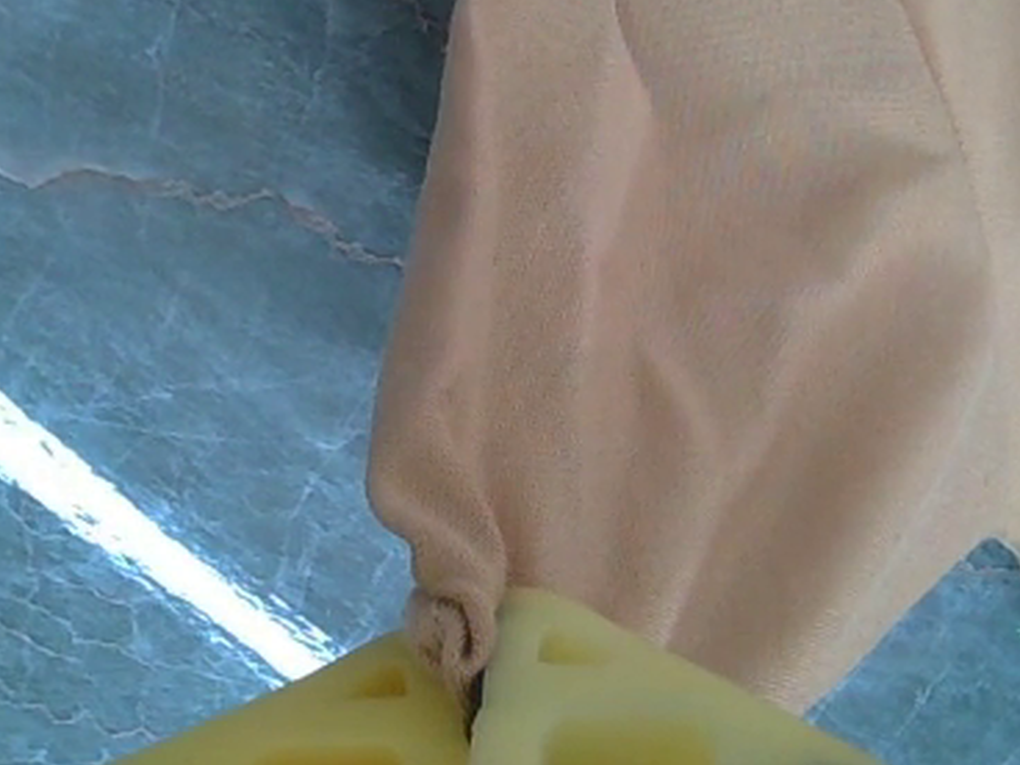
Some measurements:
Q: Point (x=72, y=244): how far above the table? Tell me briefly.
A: Its height is 0.000 m.
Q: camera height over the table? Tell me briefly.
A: The camera is at 0.160 m.
